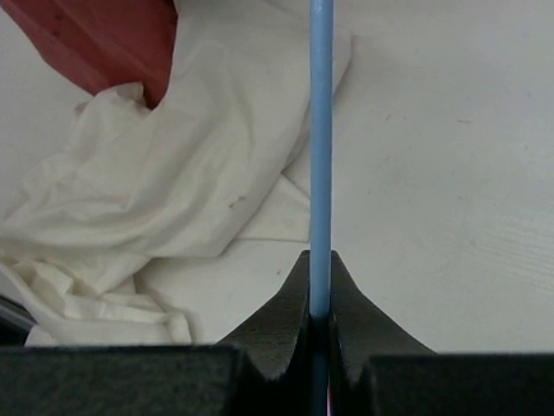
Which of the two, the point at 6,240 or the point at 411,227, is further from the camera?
That would be the point at 6,240.
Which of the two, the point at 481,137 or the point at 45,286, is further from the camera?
That would be the point at 45,286.
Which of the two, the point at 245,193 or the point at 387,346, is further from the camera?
That would be the point at 245,193.
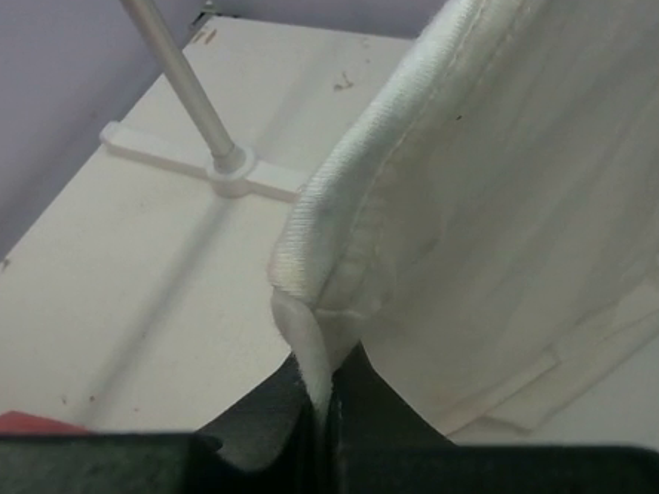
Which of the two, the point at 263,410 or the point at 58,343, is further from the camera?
That would be the point at 58,343.
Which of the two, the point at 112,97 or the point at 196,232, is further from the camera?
That would be the point at 112,97.
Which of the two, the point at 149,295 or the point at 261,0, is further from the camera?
That would be the point at 261,0.
